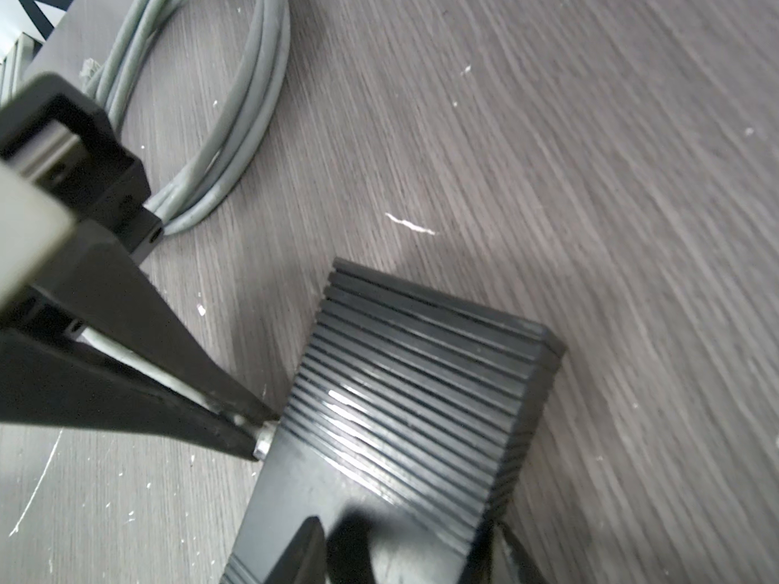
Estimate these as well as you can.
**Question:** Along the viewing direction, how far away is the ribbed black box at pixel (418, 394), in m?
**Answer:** 0.093 m

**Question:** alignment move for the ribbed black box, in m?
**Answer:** right 0.003 m / up 0.031 m

